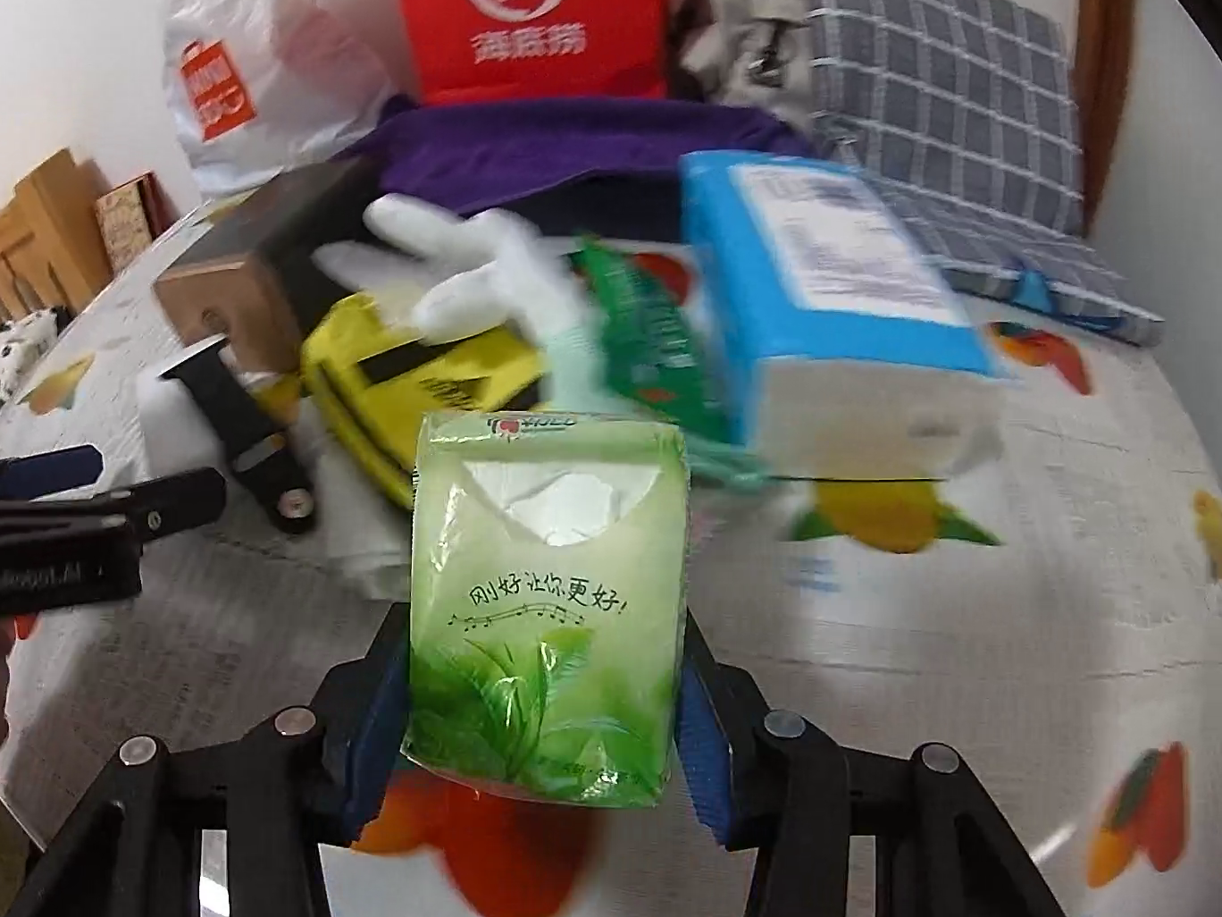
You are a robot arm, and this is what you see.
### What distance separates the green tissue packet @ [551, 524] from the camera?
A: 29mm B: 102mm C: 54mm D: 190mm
B: 102mm

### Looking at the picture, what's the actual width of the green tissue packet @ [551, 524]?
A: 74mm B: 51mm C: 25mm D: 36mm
B: 51mm

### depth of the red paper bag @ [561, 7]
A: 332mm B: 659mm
A: 332mm

